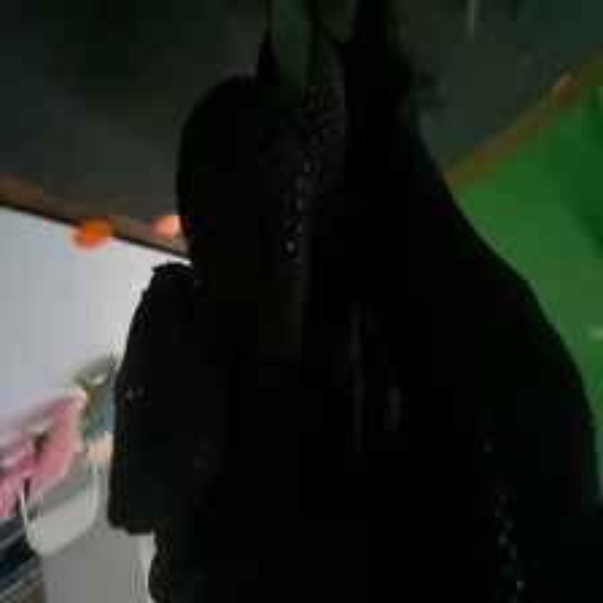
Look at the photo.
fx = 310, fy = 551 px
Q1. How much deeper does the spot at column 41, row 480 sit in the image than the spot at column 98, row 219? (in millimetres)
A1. Close to 107 millimetres.

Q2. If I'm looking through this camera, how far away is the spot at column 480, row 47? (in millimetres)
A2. The depth is 163 millimetres.

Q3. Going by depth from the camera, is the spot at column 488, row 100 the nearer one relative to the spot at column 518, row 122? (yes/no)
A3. yes

